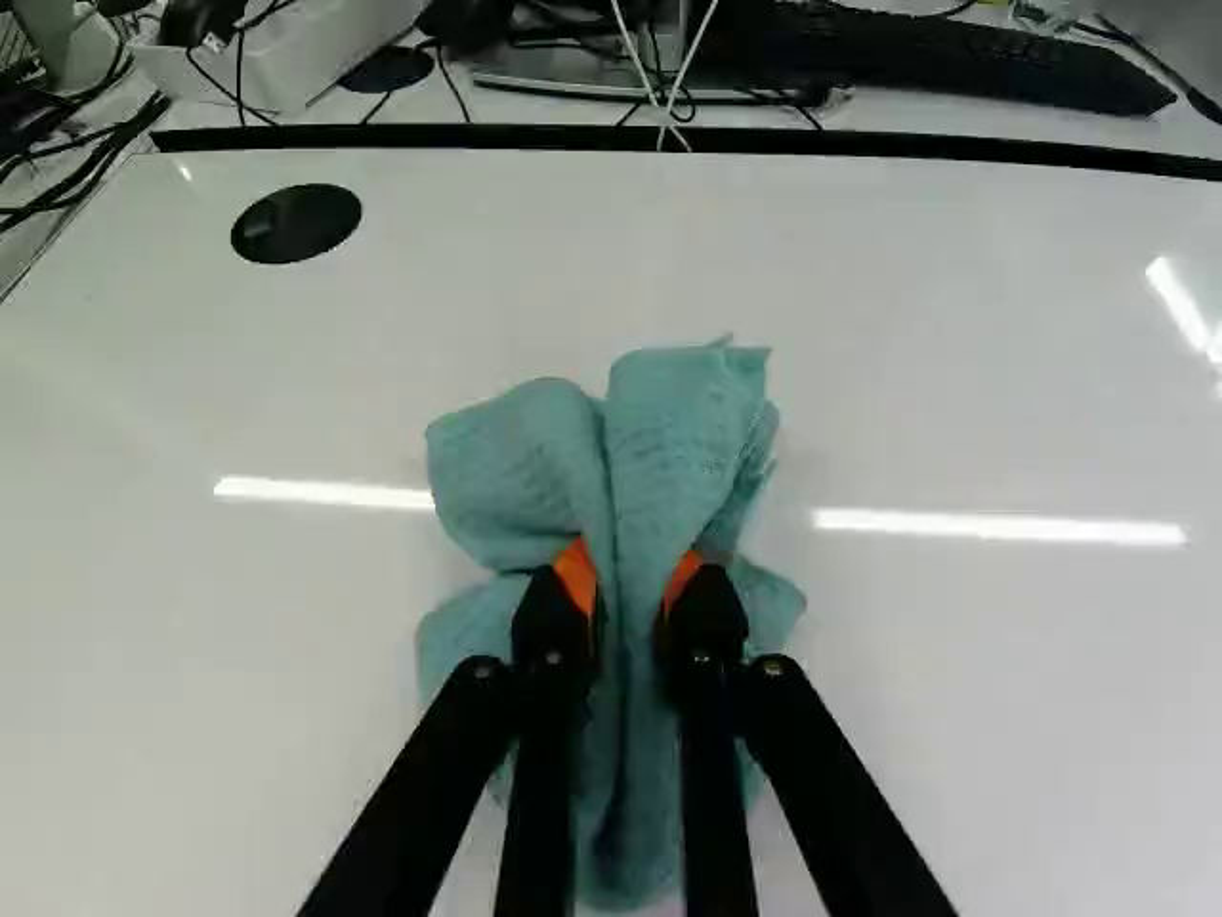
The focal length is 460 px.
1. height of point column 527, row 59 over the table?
Its height is 17mm.
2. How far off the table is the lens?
It's 199mm up.
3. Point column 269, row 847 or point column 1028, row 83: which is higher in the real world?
It's point column 1028, row 83.
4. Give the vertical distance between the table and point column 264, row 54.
It's 47mm up.
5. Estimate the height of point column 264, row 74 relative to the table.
Its height is 37mm.
